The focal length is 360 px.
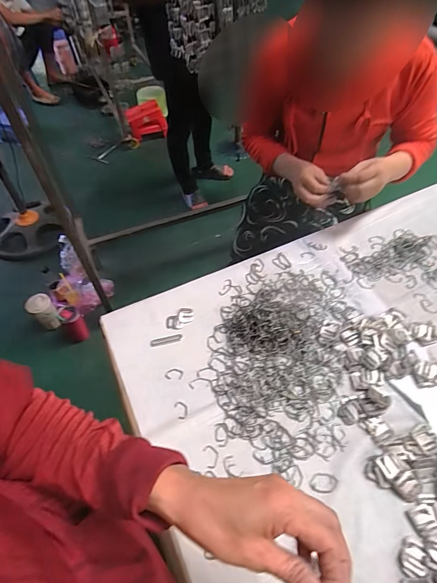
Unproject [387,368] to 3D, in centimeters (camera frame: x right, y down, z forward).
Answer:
(28.4, 13.0, 60.1)

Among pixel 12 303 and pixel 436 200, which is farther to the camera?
pixel 12 303

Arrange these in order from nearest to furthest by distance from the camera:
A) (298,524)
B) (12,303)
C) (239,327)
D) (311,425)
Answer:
(298,524), (311,425), (239,327), (12,303)

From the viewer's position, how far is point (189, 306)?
27.51 inches

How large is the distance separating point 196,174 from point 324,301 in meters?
1.937

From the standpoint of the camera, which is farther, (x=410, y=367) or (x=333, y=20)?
(x=333, y=20)

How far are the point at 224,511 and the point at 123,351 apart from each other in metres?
0.443

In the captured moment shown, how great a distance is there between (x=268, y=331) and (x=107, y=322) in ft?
1.013

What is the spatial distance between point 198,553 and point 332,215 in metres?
0.796

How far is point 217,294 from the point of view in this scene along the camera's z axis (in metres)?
0.718

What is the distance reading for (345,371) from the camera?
60.6cm

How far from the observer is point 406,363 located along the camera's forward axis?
60.7 cm

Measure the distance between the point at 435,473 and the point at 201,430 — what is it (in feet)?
1.105

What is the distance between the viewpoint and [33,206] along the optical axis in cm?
216.6

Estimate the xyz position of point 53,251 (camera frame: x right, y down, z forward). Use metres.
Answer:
(-0.872, -0.214, 1.892)

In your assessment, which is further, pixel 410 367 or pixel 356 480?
pixel 410 367

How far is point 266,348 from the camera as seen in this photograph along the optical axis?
625 millimetres

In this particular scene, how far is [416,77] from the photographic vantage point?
29.54 inches

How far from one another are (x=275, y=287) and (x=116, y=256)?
4.655 ft

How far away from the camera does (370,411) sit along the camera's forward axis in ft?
1.821

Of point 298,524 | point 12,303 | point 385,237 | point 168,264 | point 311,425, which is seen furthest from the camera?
point 168,264

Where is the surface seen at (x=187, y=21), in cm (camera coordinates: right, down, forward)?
(-10.0, -85.9, 114.0)

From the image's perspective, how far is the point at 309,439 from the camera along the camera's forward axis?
54.3 cm
